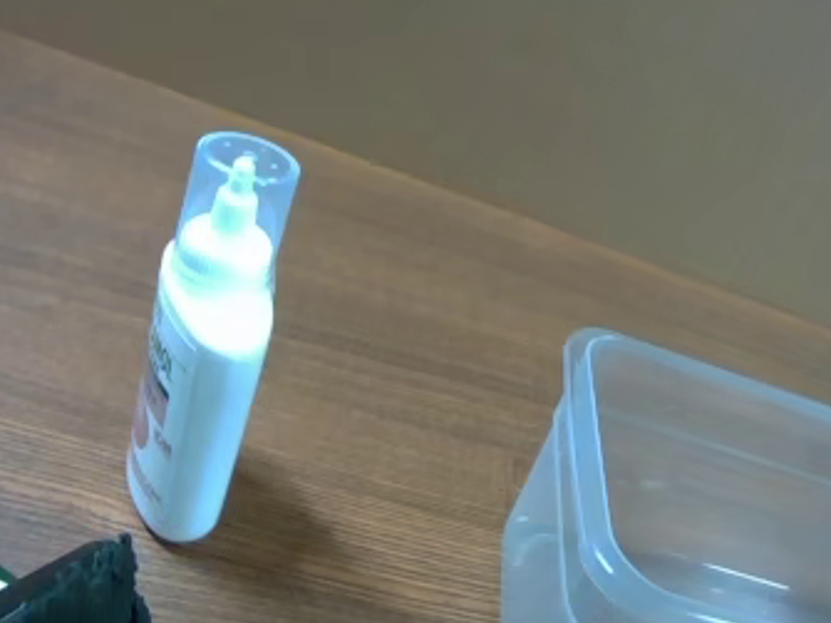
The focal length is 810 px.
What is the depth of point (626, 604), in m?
0.212
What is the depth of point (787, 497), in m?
0.355
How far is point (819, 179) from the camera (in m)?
0.619
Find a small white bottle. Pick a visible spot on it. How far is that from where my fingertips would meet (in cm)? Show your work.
Where the fingertips would meet: pixel (523, 582), depth ~ 9.5 cm
Small white bottle: pixel (217, 266), depth ~ 23.6 cm
Ahead = object depth - fingertip depth = 23.6 - 9.5 = 14.1 cm
Right of the fingertips ~ -9.1 cm
Down from the fingertips ~ -4.3 cm
Distance = sqrt(ahead**2 + right**2 + down**2) = sqrt(14.1**2 + (-9.1)**2 + (-4.3)**2) = 17.3 cm
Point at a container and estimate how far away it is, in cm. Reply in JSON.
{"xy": [703, 465], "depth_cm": 34.8}
